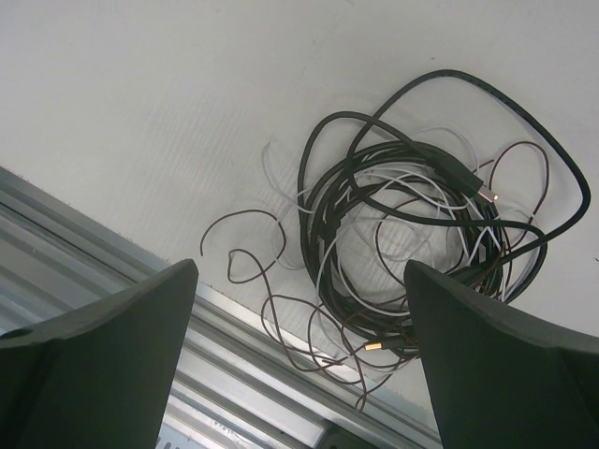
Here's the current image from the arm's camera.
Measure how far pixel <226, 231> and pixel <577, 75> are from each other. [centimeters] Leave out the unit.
32
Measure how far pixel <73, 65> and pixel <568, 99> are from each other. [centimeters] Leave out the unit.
42
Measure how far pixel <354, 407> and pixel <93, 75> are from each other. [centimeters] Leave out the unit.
37
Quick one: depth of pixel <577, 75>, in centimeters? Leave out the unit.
29
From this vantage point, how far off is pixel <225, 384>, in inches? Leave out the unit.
13
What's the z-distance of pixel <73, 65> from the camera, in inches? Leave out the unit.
13
